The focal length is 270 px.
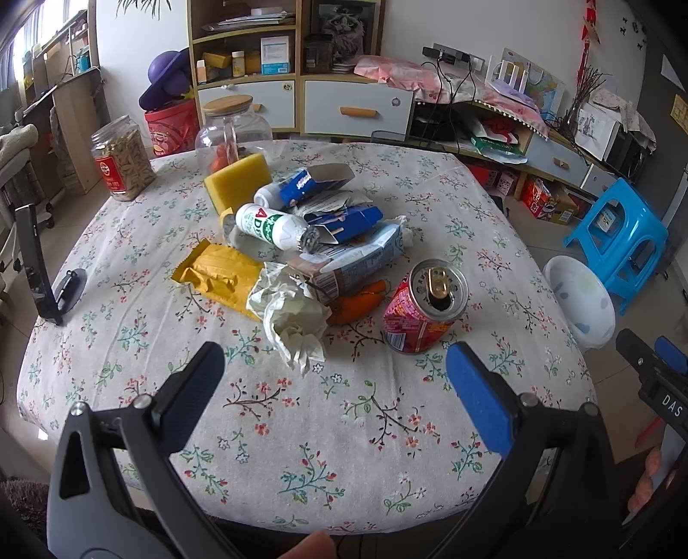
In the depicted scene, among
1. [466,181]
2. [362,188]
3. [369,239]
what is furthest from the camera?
[466,181]

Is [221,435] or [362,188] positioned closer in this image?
[221,435]

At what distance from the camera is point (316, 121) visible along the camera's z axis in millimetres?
806

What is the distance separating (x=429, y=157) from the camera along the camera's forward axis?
1.616 feet

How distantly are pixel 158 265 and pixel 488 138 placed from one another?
1142 mm

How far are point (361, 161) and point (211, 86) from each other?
689 millimetres

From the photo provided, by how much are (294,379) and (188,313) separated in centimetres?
12.4

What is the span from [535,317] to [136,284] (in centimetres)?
48.2

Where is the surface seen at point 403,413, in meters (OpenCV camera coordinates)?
(0.056, 0.116, 0.189)

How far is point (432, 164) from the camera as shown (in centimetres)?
47.2

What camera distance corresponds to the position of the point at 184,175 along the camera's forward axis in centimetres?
40.6

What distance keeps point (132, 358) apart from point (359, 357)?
0.729 ft

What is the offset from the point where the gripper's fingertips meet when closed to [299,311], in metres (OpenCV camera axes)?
(-0.026, -0.005, 0.063)

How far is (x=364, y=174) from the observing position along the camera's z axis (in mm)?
425

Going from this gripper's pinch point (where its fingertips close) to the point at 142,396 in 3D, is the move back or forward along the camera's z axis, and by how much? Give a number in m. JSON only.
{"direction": "back", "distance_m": 0.068}

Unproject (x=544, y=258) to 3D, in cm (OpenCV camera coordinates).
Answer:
(82.5, -4.9, 79.7)

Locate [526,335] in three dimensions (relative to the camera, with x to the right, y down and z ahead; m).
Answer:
(0.220, 0.073, 0.236)

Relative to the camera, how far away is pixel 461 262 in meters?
0.306

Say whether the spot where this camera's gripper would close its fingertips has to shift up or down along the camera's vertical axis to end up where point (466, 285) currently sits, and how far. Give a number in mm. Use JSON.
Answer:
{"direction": "up", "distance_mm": 24}

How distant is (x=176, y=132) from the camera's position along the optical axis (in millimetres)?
813

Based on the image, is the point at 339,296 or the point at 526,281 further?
the point at 526,281

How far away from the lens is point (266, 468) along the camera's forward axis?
0.496 feet

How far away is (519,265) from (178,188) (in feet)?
1.802

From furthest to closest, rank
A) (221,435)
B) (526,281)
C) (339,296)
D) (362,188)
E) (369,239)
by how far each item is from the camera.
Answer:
1. (362,188)
2. (526,281)
3. (369,239)
4. (339,296)
5. (221,435)

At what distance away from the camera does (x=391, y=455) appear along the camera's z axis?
164mm

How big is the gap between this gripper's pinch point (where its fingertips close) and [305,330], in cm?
7.1

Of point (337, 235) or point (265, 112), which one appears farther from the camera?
point (265, 112)
